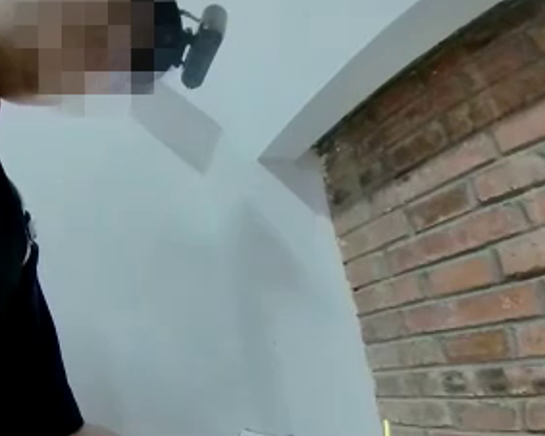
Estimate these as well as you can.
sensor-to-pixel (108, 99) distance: 0.705m.
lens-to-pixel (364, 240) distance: 0.571m.
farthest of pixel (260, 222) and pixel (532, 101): Pixel (260, 222).
